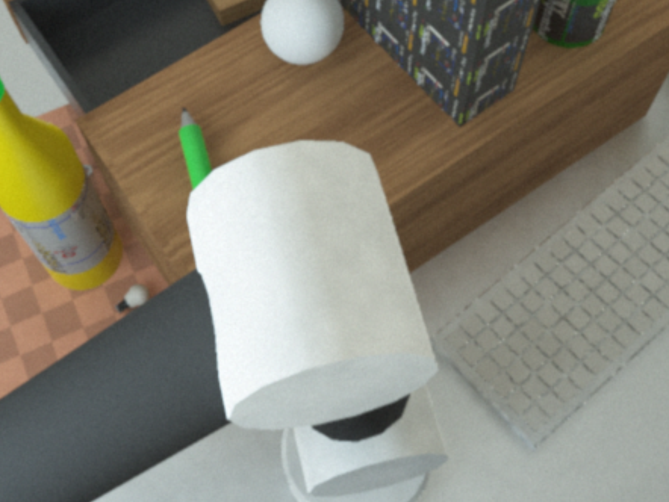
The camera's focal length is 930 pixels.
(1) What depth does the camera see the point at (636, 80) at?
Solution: 85.0cm
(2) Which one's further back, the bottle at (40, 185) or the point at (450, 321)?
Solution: The point at (450, 321)
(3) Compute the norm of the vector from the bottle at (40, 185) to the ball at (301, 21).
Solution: 23.9cm
